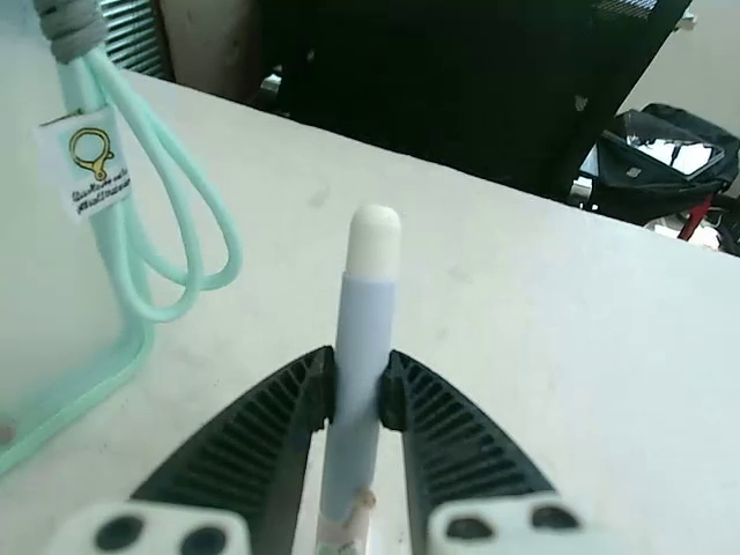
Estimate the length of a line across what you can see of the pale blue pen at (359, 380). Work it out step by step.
Actual size ≈ 1.1 cm
Endpoints: (335, 378), (379, 383)
Apparent size = √((379 - 335)² + (383 - 378)²) = 44 px
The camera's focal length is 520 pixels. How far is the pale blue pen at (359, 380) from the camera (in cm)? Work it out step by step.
Depth = focal length · actual size / apparent size = 520 · 1.1 / 44 = 13.0 cm
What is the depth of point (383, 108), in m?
0.657
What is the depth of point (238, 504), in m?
0.080
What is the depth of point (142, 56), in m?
0.918
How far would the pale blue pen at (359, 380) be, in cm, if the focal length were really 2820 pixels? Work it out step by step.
Depth = focal length · actual size / apparent size = 2820 · 1.1 / 44 = 70.5 cm
